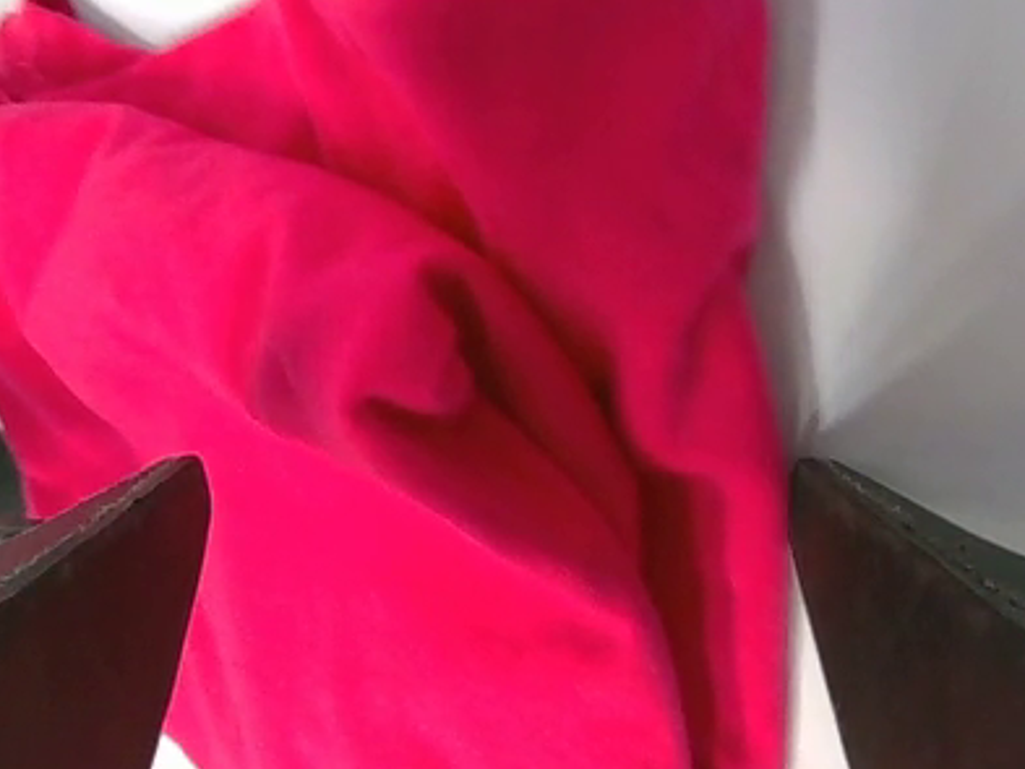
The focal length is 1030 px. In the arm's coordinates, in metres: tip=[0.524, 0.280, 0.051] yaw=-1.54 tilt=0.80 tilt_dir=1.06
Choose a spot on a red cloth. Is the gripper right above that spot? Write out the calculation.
Red cloth: at (395, 243)
Going straight down, the gripper lands at: (645, 349)
Offset right in the image ≈ -0.011 m
Offset up in the image ≈ 0.032 m
Image right, in the arm's axes = (cos(yaw), sin(yaw)) = (cos(-1.54), sin(-1.54)) = (0.031, -1.000)
Image up, in the arm's axes = (-sin(yaw), cos(yaw)) = (1.000, 0.031)
Move = offset right × image right + offset up × image up = -0.011 × (0.031, -1.000) + 0.032 × (1.000, 0.031) = (0.032, 0.012) m
Goal = tip + move = (0.524, 0.280) + (0.032, 0.012) = (0.556, 0.292) m
Length of the move = √(0.032² + 0.012²) = 0.034 m
Lined up (within 0.02 m)? 0.034 ≥ 0.02, so no
